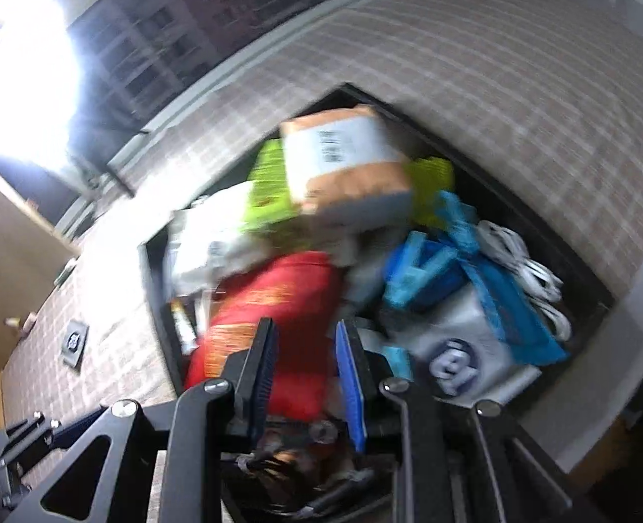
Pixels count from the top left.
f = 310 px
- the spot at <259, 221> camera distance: 22 cm
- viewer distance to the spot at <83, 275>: 44 cm
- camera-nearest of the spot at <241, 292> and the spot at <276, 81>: The spot at <241, 292>
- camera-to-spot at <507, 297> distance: 17 cm
